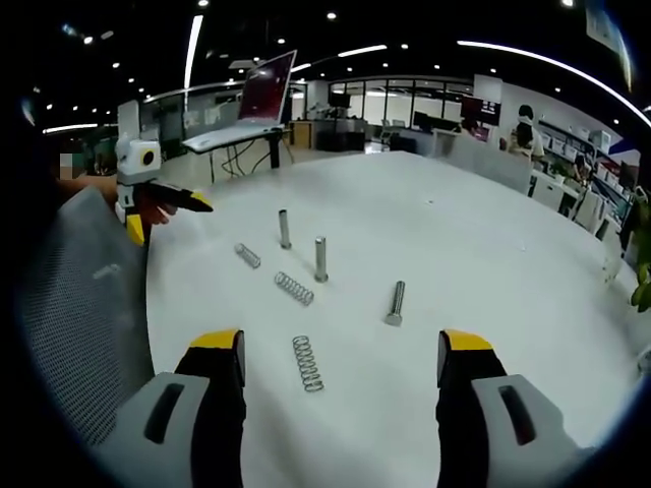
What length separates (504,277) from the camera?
257 mm

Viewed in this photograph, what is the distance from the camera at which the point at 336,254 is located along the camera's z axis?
305 mm

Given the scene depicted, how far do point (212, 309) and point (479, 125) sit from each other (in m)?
3.599

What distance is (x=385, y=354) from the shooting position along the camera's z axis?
17.6 cm

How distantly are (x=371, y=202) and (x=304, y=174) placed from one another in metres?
0.277

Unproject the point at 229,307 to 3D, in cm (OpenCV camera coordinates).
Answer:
(-11.8, 7.6, 21.5)

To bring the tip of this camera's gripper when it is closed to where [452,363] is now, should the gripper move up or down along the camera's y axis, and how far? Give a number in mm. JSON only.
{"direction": "up", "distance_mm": 20}

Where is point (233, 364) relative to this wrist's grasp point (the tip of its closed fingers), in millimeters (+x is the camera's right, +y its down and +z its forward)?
(-40, -18, -65)

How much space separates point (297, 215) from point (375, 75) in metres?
6.208

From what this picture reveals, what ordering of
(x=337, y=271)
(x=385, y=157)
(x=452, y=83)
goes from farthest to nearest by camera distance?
(x=452, y=83), (x=385, y=157), (x=337, y=271)

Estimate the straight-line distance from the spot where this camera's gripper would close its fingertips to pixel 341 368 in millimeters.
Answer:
63

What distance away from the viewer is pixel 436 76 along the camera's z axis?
3892 millimetres

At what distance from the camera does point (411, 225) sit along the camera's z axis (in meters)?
0.385

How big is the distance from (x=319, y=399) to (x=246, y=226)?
1.023 ft

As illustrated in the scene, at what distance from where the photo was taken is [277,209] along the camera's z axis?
426 millimetres

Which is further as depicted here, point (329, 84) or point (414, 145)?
point (329, 84)

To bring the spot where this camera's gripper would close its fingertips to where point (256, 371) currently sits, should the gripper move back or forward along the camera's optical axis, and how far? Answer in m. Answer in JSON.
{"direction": "forward", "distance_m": 0.031}

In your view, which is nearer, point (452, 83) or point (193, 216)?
point (193, 216)

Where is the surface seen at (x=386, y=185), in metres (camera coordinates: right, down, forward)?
(0.142, -0.152, 0.574)

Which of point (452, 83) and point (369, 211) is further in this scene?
point (452, 83)

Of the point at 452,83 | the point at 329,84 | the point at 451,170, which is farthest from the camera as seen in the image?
the point at 329,84

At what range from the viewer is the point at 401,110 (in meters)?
4.807

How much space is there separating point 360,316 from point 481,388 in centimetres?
18.1

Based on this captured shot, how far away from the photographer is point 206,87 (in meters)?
3.817

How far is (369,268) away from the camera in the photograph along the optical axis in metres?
0.280

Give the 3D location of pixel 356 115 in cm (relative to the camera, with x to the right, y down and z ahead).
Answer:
(61.8, -350.9, 534.1)

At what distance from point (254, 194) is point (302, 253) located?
0.276 m
